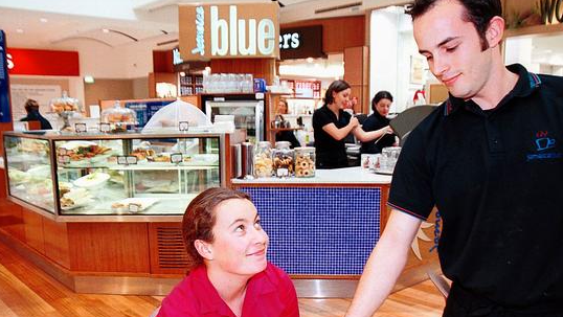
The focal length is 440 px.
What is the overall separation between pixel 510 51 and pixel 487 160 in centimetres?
725

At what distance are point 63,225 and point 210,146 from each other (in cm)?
147

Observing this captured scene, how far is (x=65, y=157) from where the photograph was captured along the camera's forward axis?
3.64 meters

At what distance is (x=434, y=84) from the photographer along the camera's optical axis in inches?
344

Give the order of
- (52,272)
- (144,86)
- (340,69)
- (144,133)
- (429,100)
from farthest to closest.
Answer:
(144,86)
(340,69)
(429,100)
(52,272)
(144,133)

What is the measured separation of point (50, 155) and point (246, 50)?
241 centimetres

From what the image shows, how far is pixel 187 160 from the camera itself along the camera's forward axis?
3.58 m

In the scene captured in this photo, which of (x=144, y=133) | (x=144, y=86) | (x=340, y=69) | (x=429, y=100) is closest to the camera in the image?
(x=144, y=133)

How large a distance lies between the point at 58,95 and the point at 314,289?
14.5 m

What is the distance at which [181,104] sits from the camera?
389cm

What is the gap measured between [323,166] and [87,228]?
217 centimetres

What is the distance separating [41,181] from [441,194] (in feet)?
12.9

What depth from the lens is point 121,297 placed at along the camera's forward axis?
3705mm

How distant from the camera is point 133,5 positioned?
9.47m

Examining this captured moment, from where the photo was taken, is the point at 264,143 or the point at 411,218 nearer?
the point at 411,218

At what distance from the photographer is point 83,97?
15.2 meters

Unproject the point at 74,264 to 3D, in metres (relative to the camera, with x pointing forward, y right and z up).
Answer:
(3.76, -1.75, -0.89)

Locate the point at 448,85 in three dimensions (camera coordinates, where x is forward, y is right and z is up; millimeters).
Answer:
(1129, 429, 188)

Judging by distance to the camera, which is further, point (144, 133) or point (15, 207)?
point (15, 207)

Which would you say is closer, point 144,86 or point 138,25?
point 138,25

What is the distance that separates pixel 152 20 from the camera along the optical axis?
9.80 meters

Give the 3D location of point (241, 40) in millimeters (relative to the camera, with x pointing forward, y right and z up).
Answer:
(5023, -459, 1349)

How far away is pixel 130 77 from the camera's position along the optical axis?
15.8m
